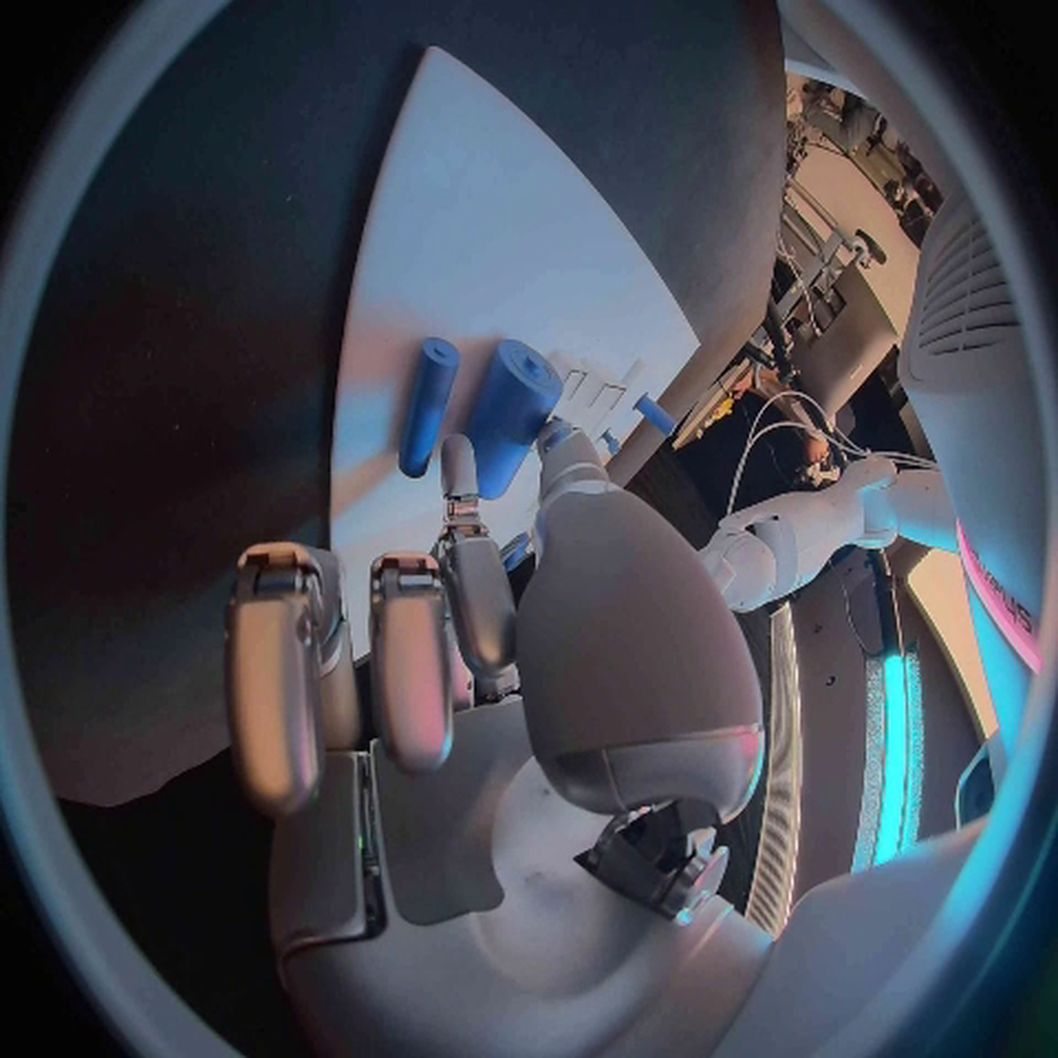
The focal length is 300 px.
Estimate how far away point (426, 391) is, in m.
0.095
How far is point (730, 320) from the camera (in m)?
0.323
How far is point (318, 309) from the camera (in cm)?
6.3
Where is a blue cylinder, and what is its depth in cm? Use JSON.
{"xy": [439, 362], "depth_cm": 8.9}
